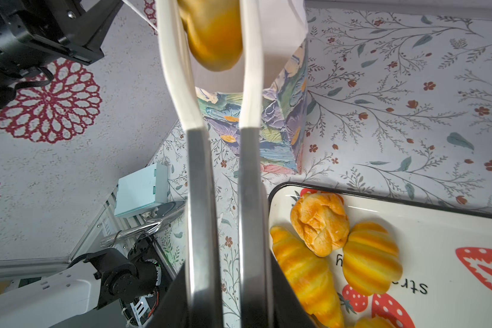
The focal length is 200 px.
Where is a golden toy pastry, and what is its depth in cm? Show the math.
Pixel: (320, 220)
Endpoints: (298, 234), (343, 208)
Span in the image = √((343 - 298)² + (234 - 208)²) = 52 px
Physical span ≈ 7.9 cm
Depth = focal length × physical span / span in the image = 200 × 7.9 / 52 = 30.4 cm
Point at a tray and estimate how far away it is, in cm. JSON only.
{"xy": [457, 287], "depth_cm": 25.2}
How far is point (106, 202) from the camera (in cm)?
65.5
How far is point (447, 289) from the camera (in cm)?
25.6
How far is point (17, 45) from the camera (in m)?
0.198
